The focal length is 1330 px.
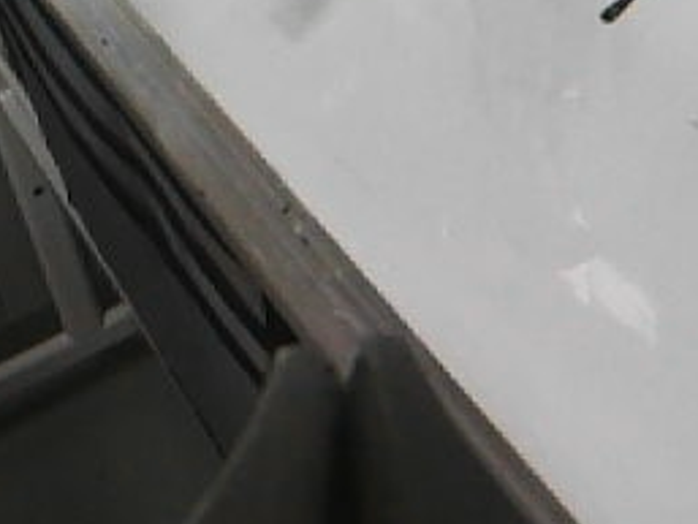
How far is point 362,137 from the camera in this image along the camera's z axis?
12.05 inches

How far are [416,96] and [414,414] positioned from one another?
20.6 cm

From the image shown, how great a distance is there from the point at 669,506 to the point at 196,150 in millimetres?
155

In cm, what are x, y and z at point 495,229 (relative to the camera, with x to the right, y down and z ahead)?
(3.0, -0.7, 27.5)

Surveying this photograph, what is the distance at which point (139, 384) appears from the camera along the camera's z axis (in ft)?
4.982

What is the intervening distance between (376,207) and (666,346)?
7.8 cm

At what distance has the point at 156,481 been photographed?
56.39 inches

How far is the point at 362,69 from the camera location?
0.312 m

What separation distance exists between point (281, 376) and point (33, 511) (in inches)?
54.55

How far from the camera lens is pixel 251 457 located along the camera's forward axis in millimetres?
93

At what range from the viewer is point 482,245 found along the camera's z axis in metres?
0.276

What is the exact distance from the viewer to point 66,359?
149.7 centimetres

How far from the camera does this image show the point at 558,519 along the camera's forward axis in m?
0.248

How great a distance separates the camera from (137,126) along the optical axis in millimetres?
359

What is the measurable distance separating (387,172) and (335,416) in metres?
0.203

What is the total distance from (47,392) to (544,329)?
1.320m

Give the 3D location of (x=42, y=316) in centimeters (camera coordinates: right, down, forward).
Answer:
(-33.3, 5.7, 146.3)

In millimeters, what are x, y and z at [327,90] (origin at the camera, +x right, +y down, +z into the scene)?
(-5, -41, 318)
